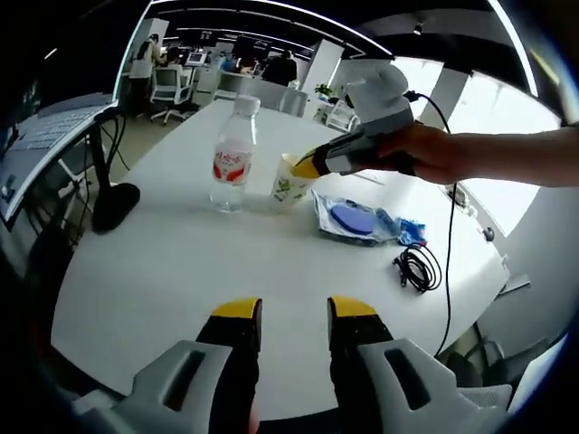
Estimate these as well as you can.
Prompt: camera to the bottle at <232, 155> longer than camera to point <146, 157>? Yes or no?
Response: no

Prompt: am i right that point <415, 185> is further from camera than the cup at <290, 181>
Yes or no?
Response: yes

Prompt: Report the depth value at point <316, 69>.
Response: 432 centimetres

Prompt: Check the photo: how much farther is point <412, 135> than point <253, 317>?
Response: 8 centimetres

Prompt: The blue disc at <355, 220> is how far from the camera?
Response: 38 centimetres

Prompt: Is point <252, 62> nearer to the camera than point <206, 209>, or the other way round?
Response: point <206, 209>

